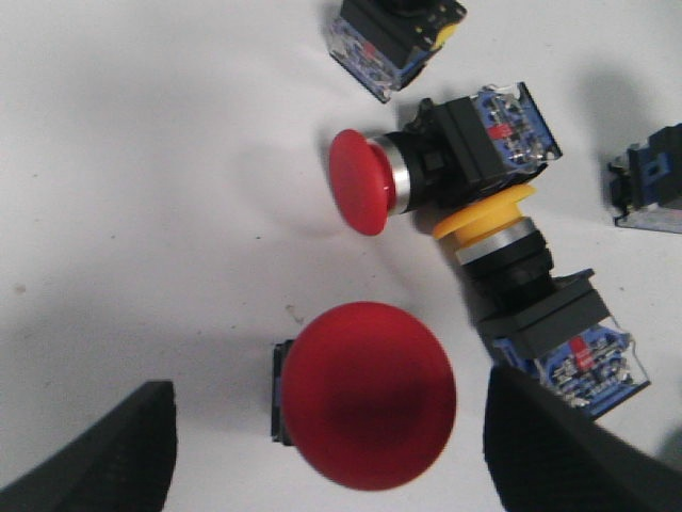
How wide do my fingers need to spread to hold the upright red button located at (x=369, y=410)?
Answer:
0.039 m
